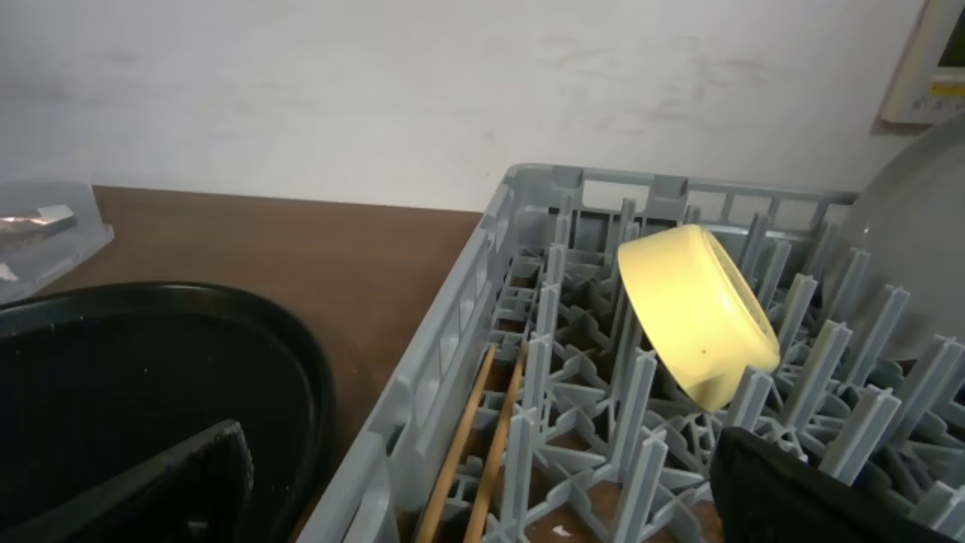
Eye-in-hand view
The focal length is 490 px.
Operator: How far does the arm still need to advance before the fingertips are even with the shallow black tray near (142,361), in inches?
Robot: 9.2 inches
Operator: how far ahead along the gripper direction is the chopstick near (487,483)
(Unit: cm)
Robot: 11.8 centimeters
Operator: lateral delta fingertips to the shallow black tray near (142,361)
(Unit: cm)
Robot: 25.7 centimeters left
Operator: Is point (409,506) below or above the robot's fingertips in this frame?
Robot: below
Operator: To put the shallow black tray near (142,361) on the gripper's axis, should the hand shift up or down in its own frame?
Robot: down
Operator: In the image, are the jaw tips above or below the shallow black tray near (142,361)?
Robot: below
